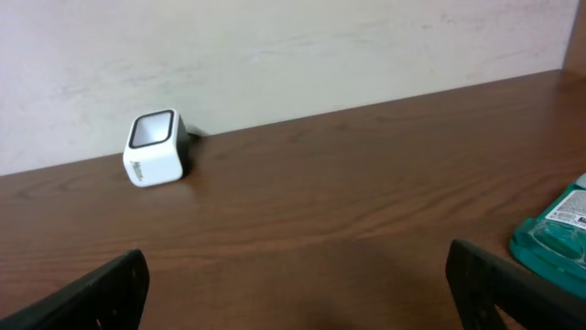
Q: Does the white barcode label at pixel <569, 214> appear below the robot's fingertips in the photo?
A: No
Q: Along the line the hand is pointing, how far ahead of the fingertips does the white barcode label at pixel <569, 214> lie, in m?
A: 0.144 m
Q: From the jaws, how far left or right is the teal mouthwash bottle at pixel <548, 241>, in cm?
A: 21.1 cm to the right
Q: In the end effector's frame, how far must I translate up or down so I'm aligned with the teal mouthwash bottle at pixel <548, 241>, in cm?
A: 8.8 cm down
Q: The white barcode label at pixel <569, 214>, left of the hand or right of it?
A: Right
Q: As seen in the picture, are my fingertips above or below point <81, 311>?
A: Above
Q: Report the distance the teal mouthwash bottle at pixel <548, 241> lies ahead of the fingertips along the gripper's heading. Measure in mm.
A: 124 mm
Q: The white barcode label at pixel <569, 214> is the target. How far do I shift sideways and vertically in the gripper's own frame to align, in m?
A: 0.240 m to the right; 0.074 m down
